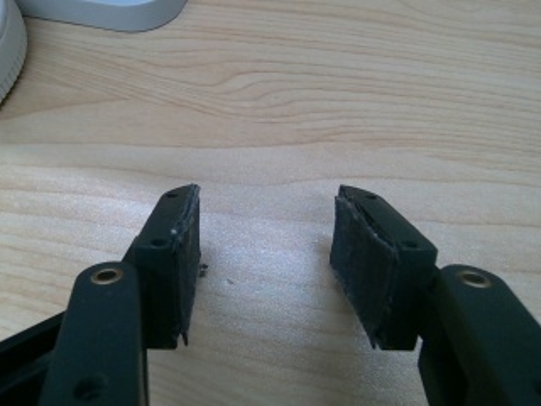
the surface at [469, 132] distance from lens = 6 inches
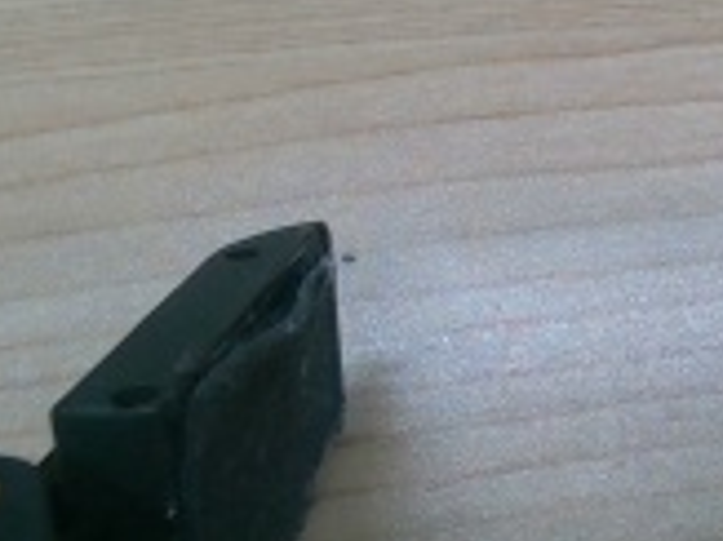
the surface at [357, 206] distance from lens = 5 inches
